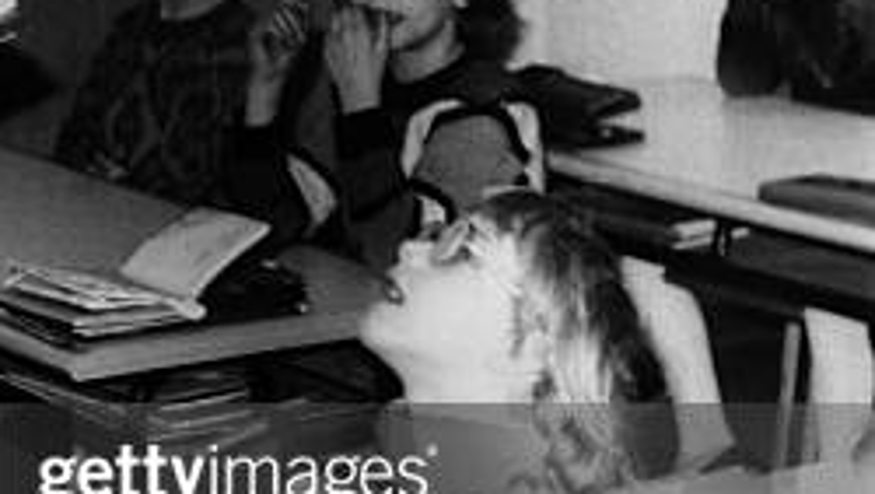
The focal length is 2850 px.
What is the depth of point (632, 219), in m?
3.521
